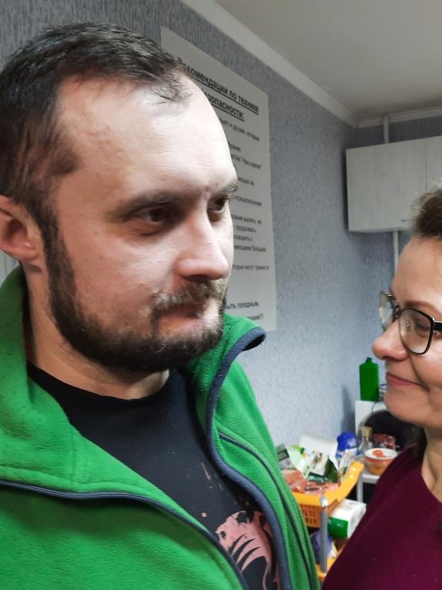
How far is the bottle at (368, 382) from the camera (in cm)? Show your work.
Edges: (368, 357), (370, 401)
Actual span ≈ 21.3 cm
Span in pixels = √((370 - 368)² + (401 - 357)²) = 44 px
Focal length ≈ 540 px
Distance from the camera = focal length × actual span / span in pixels = 540 × 21.3 / 44 = 261.4 cm
